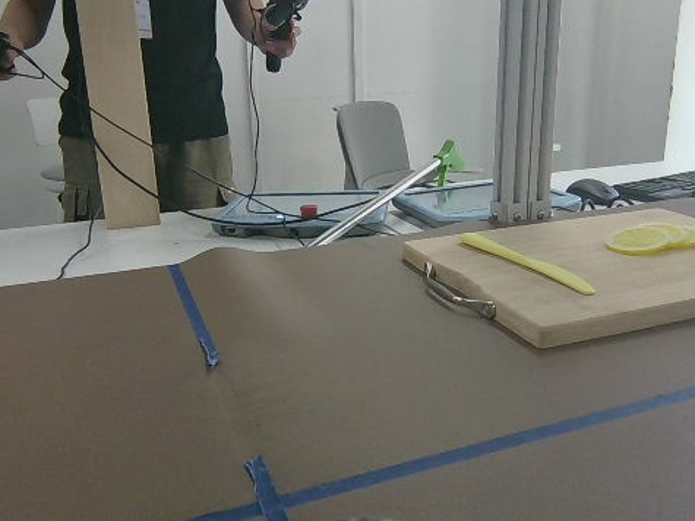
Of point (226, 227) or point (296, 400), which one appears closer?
point (296, 400)

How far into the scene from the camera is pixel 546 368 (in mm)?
445

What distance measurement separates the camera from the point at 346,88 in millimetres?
2660

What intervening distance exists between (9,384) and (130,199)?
81.0 centimetres

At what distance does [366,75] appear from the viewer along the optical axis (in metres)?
2.668

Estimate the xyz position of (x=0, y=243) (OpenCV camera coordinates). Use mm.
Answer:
(-583, -28, 1165)

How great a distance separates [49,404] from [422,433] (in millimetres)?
230

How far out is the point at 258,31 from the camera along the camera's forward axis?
1.403 meters

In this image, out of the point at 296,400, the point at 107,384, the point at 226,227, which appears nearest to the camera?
the point at 296,400

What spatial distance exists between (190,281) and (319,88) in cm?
210.9

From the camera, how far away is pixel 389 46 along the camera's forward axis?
8.761 feet

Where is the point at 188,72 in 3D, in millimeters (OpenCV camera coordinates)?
(-372, -439, 1599)

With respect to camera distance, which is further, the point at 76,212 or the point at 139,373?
the point at 76,212

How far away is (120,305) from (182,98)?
1120mm

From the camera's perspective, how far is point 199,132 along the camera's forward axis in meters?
1.637

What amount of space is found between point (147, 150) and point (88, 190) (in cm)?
41.4

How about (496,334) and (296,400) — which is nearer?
(296,400)

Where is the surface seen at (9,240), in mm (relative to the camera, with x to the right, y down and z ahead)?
(-573, -34, 1174)

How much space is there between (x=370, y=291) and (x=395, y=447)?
9.41 inches

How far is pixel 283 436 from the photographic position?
380 millimetres

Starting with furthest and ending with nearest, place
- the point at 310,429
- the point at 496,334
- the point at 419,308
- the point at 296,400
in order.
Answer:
1. the point at 419,308
2. the point at 496,334
3. the point at 296,400
4. the point at 310,429

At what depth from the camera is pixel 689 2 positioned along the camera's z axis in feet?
7.579

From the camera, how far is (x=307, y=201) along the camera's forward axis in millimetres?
1264
